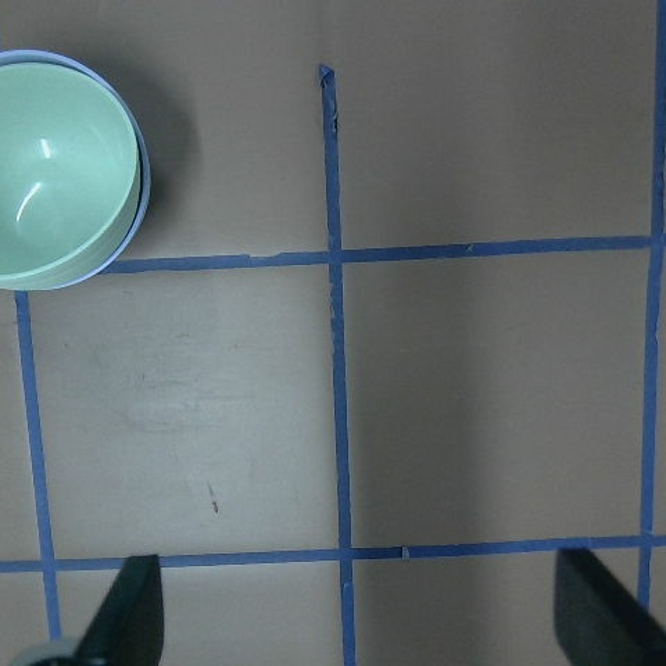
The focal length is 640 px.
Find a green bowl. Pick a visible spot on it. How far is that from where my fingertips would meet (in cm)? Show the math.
Where the fingertips would meet: at (353, 565), depth ≈ 16.0 cm
Green bowl: at (14, 181), depth ≈ 45.9 cm
Forward = object depth − fingertip depth = 45.9 − 16.0 = 29.9 cm
Right of the fingertips ≈ -22.0 cm
Down from the fingertips ≈ -16.6 cm
Straight-line distance = √(forward² + right² + down²) = √(29.9² + (-22.0)² + (-16.6)²) = 40.7 cm
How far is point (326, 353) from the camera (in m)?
0.49
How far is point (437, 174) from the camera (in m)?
0.47
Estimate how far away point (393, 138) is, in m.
0.46
